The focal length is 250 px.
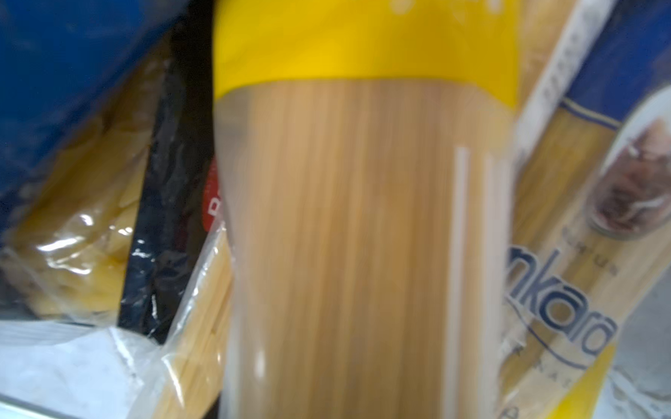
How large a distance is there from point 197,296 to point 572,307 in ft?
0.461

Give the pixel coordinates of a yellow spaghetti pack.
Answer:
(361, 233)

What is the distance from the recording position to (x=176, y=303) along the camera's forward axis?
0.309ft

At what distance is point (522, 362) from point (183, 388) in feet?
0.427

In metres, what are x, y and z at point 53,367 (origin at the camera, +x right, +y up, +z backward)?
(-0.143, -0.075, -0.125)

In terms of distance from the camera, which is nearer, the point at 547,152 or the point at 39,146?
the point at 39,146

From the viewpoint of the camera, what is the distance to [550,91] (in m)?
0.086

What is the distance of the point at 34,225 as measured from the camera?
70 millimetres

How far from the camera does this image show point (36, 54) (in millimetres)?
40

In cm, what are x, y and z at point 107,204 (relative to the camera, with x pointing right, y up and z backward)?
(-7.0, 0.2, -7.5)

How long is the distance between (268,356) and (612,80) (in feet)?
0.447

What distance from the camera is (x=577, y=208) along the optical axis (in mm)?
94

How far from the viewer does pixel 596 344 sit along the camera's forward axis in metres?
0.104

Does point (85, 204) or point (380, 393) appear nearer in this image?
point (380, 393)

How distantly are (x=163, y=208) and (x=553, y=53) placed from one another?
13.4 cm

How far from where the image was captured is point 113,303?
82 mm

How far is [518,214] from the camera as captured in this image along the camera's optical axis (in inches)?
3.71
